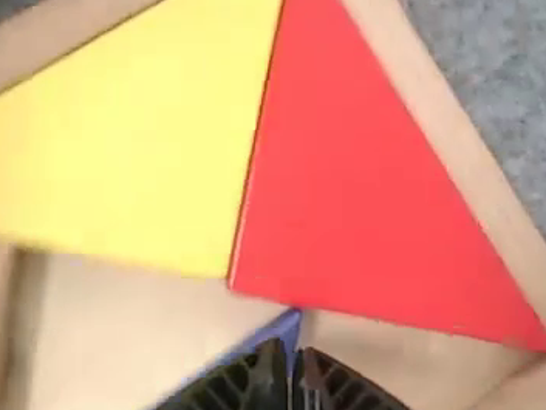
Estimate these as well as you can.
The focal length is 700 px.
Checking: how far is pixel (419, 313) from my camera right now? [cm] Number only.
13.5
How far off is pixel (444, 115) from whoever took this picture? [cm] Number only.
14.0
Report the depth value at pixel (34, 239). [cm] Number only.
13.0
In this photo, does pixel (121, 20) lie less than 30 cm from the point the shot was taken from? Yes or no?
yes
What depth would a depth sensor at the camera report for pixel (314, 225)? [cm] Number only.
13.5
